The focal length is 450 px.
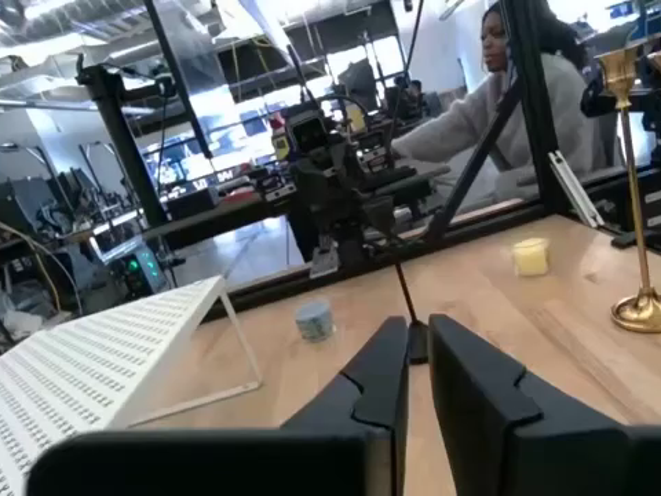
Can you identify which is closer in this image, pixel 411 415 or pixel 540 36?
pixel 411 415

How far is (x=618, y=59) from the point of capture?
334mm

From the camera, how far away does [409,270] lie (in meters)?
0.718

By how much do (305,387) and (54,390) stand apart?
23.6 centimetres

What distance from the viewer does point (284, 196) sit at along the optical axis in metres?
1.121

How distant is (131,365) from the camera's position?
326mm

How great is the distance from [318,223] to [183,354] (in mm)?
297

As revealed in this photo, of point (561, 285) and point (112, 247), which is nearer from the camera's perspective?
point (561, 285)

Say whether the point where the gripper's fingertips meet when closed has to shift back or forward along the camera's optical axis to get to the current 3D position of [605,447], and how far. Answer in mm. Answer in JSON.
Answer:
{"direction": "back", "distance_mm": 73}

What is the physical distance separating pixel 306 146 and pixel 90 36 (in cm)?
477.3

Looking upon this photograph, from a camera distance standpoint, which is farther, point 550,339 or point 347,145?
point 347,145

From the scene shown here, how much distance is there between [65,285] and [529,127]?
465.4cm

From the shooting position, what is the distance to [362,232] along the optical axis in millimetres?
780

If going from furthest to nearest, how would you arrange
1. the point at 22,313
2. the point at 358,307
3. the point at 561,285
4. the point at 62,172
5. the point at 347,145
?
the point at 62,172 > the point at 22,313 > the point at 358,307 > the point at 347,145 > the point at 561,285

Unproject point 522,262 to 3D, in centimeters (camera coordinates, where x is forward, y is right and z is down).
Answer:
(55.8, 25.0, 1.9)

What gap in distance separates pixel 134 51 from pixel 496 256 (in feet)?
15.886

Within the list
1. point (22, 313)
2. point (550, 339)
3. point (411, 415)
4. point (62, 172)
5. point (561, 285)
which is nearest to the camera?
point (411, 415)

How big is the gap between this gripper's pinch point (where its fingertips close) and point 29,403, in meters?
0.326

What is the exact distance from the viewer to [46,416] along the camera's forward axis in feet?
0.962

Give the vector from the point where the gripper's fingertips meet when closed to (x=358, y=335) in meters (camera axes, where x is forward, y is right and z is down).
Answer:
(0.457, 0.017, 0.091)

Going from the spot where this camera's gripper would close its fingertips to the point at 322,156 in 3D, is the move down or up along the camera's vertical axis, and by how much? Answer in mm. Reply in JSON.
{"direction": "up", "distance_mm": 142}

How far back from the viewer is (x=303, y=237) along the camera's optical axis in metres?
1.169

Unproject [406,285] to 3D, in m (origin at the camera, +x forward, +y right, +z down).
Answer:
(0.662, 0.115, 0.057)

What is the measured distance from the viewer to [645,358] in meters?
0.346

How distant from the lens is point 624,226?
731 mm

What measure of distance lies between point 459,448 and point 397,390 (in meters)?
0.023

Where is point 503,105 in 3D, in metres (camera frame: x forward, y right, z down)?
(0.714, 0.286, -0.236)
